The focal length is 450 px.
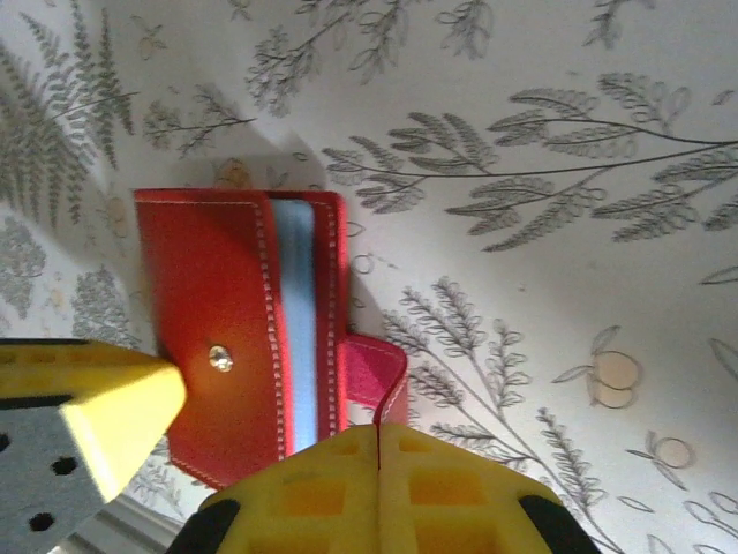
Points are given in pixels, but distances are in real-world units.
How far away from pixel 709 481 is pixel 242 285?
0.389 feet

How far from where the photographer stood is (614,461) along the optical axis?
0.337 ft

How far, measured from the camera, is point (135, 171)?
18.0 centimetres

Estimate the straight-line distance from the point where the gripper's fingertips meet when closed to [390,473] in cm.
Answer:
2.4

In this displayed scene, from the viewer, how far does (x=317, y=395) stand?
0.134 meters

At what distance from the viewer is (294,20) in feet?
0.423

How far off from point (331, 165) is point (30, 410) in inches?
4.06

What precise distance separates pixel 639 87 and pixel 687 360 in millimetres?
56

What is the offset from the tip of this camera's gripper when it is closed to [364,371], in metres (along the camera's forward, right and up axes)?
(0.038, -0.003, 0.008)

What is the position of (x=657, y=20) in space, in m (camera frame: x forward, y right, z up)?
(0.086, 0.055, 0.049)

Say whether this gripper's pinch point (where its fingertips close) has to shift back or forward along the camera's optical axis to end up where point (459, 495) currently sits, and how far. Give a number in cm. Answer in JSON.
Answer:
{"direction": "back", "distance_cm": 2.1}

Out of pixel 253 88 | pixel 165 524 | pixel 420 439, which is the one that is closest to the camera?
pixel 420 439

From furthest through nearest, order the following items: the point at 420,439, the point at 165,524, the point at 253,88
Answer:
the point at 165,524
the point at 253,88
the point at 420,439

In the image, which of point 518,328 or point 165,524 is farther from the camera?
point 165,524

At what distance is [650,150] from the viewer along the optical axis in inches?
3.52

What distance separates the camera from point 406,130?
0.382ft

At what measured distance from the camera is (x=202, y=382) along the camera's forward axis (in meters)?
0.150

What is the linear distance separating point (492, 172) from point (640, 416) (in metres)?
0.064

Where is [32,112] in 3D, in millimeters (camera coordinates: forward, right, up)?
(216, -165, 79)

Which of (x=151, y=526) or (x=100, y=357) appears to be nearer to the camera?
(x=100, y=357)

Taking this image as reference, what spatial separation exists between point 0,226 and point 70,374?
181mm

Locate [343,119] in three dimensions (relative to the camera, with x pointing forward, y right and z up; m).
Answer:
(0.126, -0.008, 0.044)

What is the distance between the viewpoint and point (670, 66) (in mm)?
86

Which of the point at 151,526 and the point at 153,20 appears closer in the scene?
the point at 153,20

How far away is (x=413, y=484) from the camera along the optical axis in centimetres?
7.0

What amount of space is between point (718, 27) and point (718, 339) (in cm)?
5.9

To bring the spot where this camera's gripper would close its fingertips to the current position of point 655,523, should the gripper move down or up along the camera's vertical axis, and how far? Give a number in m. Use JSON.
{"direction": "down", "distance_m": 0.020}
